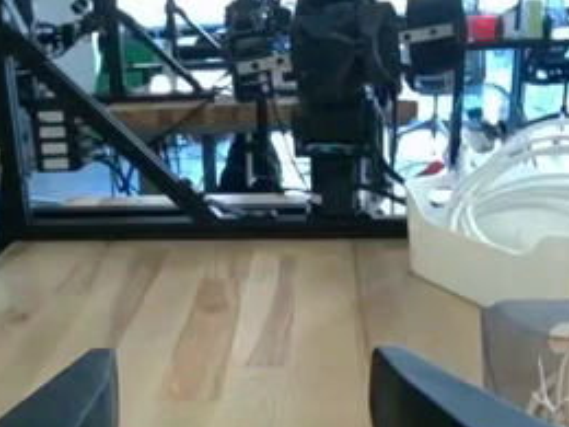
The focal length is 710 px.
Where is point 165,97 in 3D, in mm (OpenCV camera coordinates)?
(-350, -334, 2062)

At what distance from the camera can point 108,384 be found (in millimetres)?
89

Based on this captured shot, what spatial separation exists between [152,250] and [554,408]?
0.509 meters

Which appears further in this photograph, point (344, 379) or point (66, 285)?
point (66, 285)

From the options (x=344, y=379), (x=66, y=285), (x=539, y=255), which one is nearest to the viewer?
(x=344, y=379)

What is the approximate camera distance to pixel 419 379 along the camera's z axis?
9.8 cm

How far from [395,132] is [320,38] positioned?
0.677ft

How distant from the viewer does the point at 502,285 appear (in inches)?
22.40

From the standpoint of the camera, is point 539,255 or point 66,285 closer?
point 539,255

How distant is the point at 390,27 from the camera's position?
589mm

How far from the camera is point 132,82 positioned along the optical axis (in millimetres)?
2385

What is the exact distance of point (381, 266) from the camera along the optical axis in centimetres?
68.6

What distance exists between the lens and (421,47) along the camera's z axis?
597 millimetres

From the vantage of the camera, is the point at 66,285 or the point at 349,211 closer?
the point at 66,285

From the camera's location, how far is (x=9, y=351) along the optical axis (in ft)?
1.710

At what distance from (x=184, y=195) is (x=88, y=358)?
0.689 metres

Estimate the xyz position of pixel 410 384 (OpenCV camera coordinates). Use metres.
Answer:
(0.017, 0.023, 0.099)

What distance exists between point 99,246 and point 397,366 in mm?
691

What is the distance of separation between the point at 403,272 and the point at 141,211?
0.319m

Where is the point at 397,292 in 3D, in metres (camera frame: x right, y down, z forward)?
(0.095, 0.069, 0.626)

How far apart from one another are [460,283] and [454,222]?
61 mm

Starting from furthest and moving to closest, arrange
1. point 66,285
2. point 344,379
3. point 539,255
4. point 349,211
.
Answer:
point 349,211 > point 66,285 > point 539,255 > point 344,379

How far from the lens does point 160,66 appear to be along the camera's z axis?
2.376m
